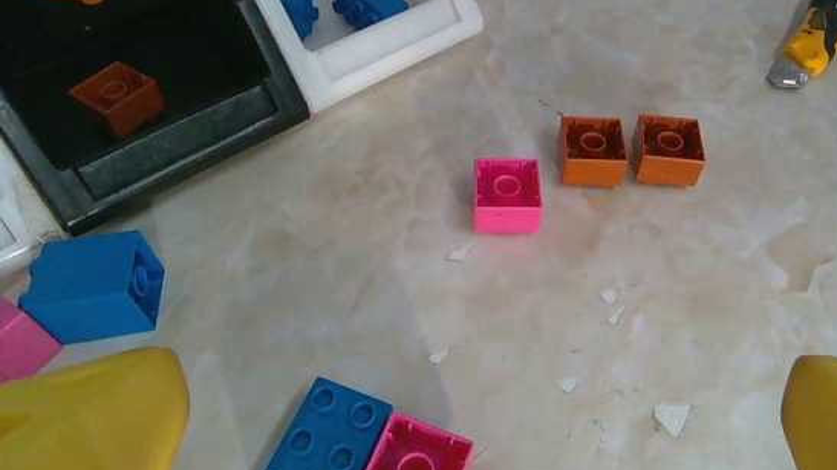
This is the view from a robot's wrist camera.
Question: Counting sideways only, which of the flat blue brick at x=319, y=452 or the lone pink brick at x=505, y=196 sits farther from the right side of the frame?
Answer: The flat blue brick.

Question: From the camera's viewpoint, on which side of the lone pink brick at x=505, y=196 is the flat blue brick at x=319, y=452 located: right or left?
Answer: Left.

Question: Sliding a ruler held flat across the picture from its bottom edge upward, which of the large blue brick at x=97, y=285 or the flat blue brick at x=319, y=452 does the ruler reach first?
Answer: The flat blue brick.

